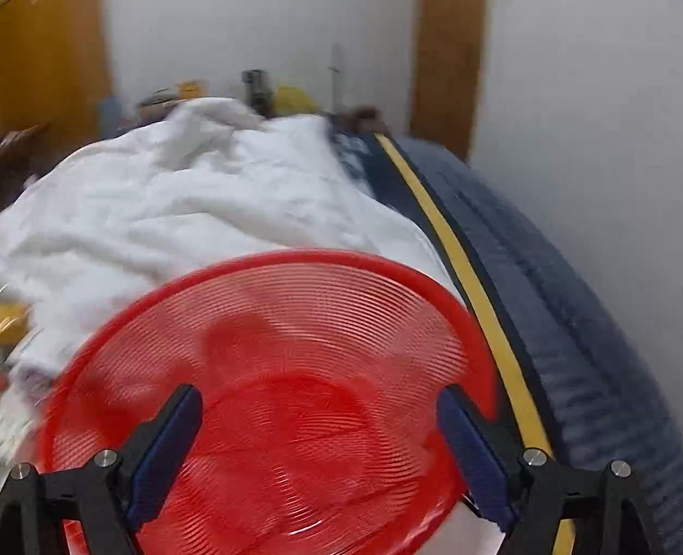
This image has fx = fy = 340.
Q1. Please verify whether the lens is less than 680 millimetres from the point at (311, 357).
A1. Yes

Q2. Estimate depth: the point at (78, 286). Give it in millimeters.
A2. 312 millimetres from the camera.

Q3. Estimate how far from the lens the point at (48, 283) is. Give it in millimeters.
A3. The depth is 319 millimetres.

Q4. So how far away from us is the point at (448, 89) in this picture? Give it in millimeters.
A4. Maybe 1727 millimetres.

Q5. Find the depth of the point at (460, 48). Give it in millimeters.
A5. Around 1482 millimetres.

